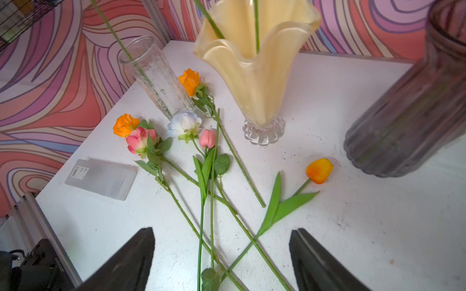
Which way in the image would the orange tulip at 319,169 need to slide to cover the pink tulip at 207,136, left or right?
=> Left.
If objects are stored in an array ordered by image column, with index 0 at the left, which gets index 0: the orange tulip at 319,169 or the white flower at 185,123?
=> The white flower.
